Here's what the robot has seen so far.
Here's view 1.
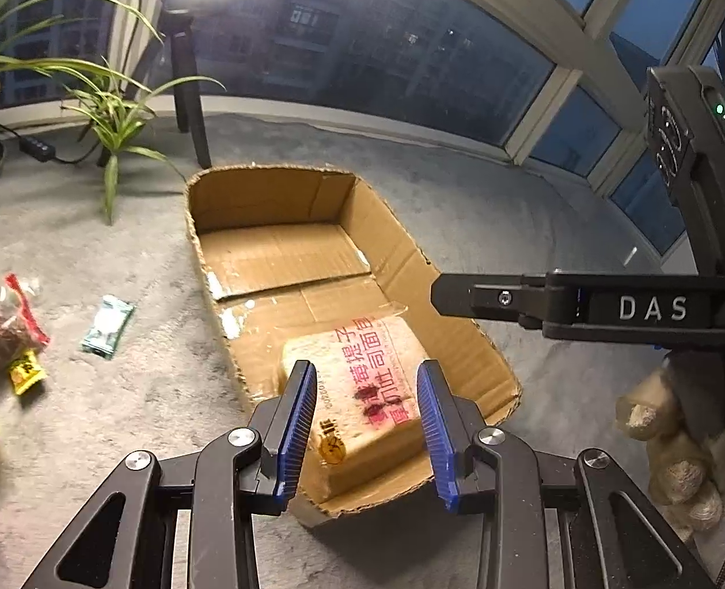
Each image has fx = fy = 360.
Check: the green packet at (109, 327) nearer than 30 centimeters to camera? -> Yes.
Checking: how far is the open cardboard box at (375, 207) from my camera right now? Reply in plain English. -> The open cardboard box at (375, 207) appears at a camera distance of 32.3 centimeters.
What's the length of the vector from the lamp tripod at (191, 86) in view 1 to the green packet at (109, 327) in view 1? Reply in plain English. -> The distance of the lamp tripod at (191, 86) in view 1 from the green packet at (109, 327) in view 1 is about 24.3 centimeters.
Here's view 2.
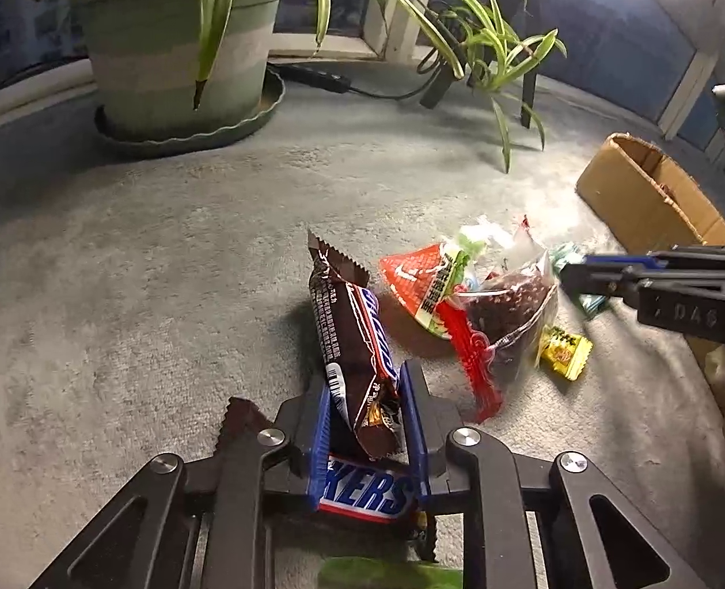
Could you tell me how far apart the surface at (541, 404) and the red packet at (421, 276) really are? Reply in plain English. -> distance from the surface at (541, 404) to the red packet at (421, 276) is roughly 8.1 centimeters
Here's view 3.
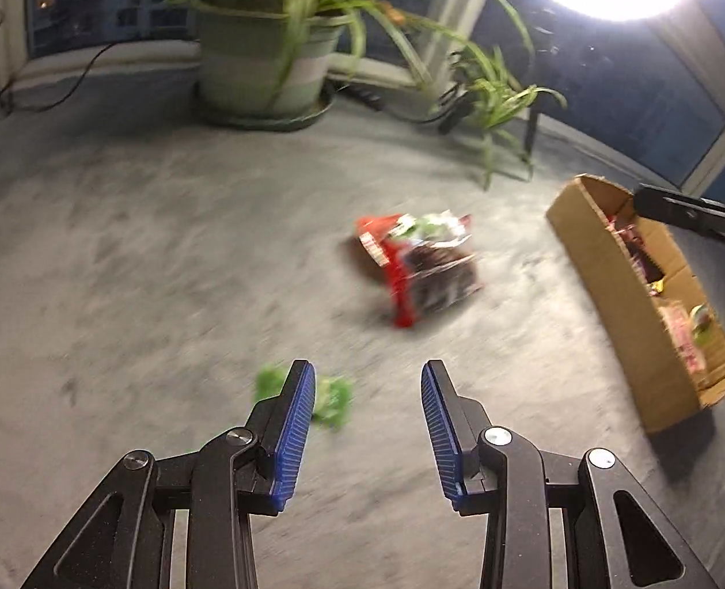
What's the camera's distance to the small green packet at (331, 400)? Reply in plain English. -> The small green packet at (331, 400) is at a depth of 18.0 centimeters.
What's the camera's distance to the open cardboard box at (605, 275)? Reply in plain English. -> By my estimate, the open cardboard box at (605, 275) is 26.5 centimeters from the camera.
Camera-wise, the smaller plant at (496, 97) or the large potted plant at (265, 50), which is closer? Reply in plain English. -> In the depth comparison of the smaller plant at (496, 97) and the large potted plant at (265, 50), the closer one is the large potted plant.
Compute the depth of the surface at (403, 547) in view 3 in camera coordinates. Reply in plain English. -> The z-distance from the camera to the surface at (403, 547) in view 3 is 14.3 centimeters.
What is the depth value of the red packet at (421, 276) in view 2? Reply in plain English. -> The z-distance from the camera to the red packet at (421, 276) in view 2 is 14.6 centimeters.
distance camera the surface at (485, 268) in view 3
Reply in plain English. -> The z-distance from the camera to the surface at (485, 268) in view 3 is 26.9 centimeters.
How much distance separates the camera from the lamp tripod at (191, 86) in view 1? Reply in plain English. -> Along the camera's viewing axis, the lamp tripod at (191, 86) in view 1 is 28.0 centimeters out.
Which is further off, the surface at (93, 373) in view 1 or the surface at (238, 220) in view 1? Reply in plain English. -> As for the surface at (93, 373) in view 1 and the surface at (238, 220) in view 1, the farther away is the surface at (238, 220) in view 1.
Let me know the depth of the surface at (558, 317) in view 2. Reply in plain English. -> The surface at (558, 317) in view 2 is at a depth of 17.4 centimeters.
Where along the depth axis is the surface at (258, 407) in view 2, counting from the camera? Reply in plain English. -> Relative to the camera, the surface at (258, 407) in view 2 sits at a depth of 12.1 centimeters.
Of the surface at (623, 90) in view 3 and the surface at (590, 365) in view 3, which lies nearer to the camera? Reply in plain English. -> Of the two, the surface at (623, 90) in view 3 and the surface at (590, 365) in view 3, the one nearest the camera is the surface at (590, 365) in view 3.
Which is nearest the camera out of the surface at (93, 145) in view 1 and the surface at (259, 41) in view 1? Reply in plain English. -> Weighing the surface at (93, 145) in view 1 against the surface at (259, 41) in view 1 for camera distance, the nearer is the surface at (93, 145) in view 1.
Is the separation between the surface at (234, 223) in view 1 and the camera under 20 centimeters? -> No.
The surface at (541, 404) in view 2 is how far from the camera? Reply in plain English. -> The distance from the camera to the surface at (541, 404) in view 2 is 14.2 centimeters.
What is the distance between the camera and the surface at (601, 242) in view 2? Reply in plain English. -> The surface at (601, 242) in view 2 appears at a camera distance of 22.9 centimeters.
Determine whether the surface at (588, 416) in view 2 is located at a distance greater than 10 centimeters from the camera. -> Yes.
